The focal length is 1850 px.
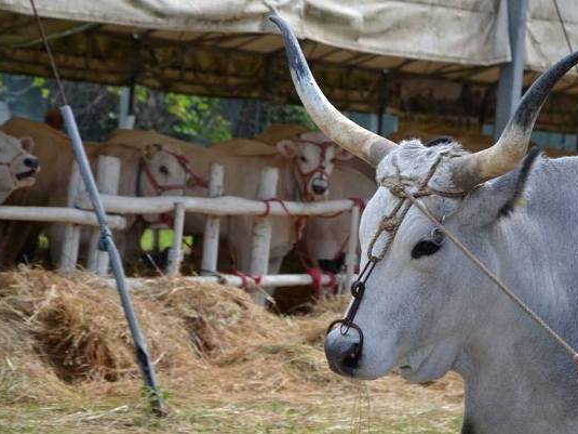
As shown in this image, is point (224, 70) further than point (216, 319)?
Yes

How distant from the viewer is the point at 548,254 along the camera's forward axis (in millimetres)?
5995

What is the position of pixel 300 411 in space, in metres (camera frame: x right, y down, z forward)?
(0.07, 1.15, 10.90)

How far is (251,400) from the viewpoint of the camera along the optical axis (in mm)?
11268

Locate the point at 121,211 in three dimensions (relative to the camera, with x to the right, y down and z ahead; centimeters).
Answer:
(-127, -4, 1403)

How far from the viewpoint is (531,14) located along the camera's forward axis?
585 inches

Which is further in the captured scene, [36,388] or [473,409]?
[36,388]

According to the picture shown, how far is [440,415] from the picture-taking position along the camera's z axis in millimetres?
11184

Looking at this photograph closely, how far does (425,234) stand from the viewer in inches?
231

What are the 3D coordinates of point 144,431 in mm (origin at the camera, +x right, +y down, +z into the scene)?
(-753, 1113, 9628)

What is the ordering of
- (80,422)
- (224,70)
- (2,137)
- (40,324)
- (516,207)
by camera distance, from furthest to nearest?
(224,70) > (2,137) > (40,324) > (80,422) > (516,207)

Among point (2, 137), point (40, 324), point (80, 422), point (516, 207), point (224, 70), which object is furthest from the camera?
point (224, 70)

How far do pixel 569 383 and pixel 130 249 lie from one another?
1177cm

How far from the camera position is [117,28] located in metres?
18.5

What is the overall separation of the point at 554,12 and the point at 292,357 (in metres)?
4.05

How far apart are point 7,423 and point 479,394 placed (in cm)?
402

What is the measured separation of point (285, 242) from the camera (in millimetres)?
17761

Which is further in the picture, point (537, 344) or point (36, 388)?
point (36, 388)

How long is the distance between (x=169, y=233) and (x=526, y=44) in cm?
951

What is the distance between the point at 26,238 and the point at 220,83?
685 centimetres

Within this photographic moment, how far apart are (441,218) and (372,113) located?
18.8 m

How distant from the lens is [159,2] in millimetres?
12047

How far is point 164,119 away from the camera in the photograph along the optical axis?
41072mm
